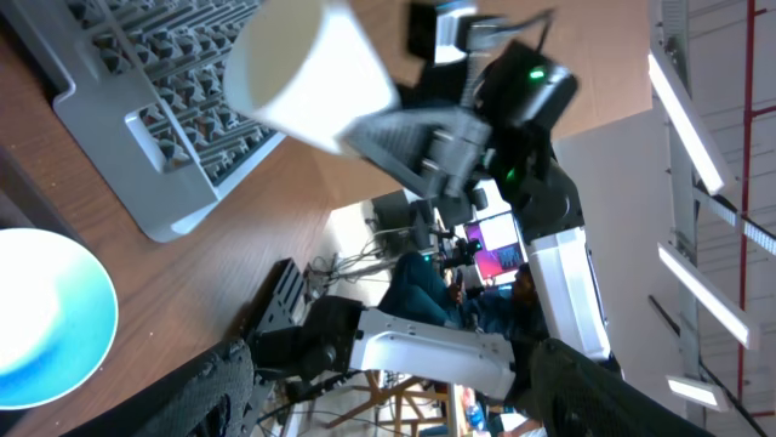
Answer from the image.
Question: What left-right shift would put the TCP in line with the light blue bowl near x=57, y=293 in millimetres?
Answer: Around 269 millimeters to the left.

Question: What is the depth gap between the gripper fingertips and the light blue bowl, along the approach direction only in millimetres?
Answer: Approx. 185 millimeters.

